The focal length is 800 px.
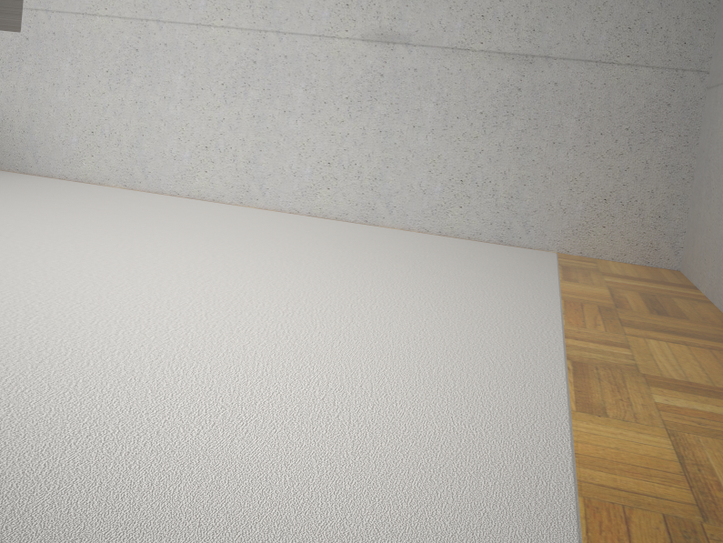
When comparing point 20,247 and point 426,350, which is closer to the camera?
point 426,350

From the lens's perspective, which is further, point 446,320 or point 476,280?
point 476,280

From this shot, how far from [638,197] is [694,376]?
97.5 inches

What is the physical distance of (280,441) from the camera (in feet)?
5.54

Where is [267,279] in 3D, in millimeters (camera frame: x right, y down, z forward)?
(-372, 31, 3208)

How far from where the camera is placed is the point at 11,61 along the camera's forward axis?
223 inches

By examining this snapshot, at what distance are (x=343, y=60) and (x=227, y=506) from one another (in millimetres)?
4110

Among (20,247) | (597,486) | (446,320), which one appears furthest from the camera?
(20,247)

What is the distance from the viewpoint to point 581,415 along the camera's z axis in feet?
6.84

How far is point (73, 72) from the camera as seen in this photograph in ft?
18.3

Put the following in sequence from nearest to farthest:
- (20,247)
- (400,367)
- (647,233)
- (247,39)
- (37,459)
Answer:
(37,459) < (400,367) < (20,247) < (647,233) < (247,39)

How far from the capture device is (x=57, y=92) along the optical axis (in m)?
5.61

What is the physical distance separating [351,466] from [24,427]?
643 mm

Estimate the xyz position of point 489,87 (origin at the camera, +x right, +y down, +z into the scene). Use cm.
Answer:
(80, -114, 494)

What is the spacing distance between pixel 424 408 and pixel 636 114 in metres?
3.41

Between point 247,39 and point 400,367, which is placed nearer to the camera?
point 400,367

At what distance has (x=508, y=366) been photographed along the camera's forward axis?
2.43 meters

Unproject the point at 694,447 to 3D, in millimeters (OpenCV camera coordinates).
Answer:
(780, 409, 1956)

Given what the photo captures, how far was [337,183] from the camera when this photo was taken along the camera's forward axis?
207 inches

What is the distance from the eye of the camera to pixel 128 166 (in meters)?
5.57

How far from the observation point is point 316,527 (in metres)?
1.37

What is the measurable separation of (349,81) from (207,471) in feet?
13.0

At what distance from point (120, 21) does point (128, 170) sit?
1042 mm
